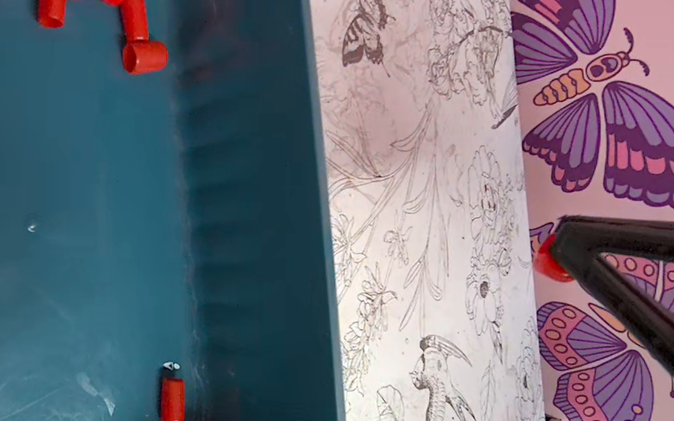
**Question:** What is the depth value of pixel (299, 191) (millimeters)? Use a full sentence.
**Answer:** Relative to the camera, pixel (299, 191) sits at a depth of 190 mm.

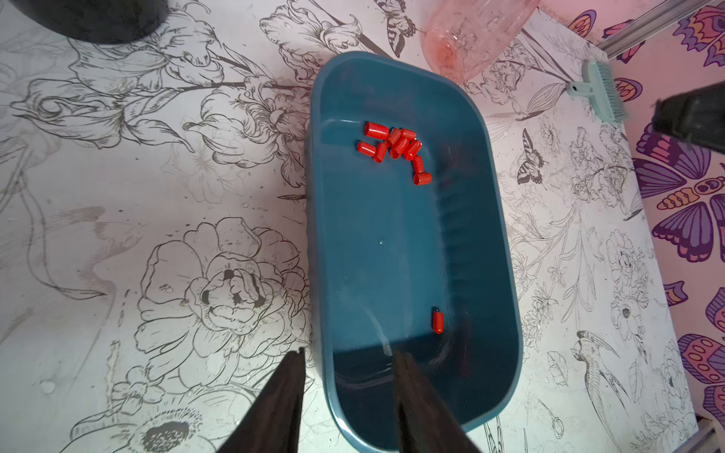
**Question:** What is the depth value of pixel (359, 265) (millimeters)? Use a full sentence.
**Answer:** Relative to the camera, pixel (359, 265) sits at a depth of 219 mm.

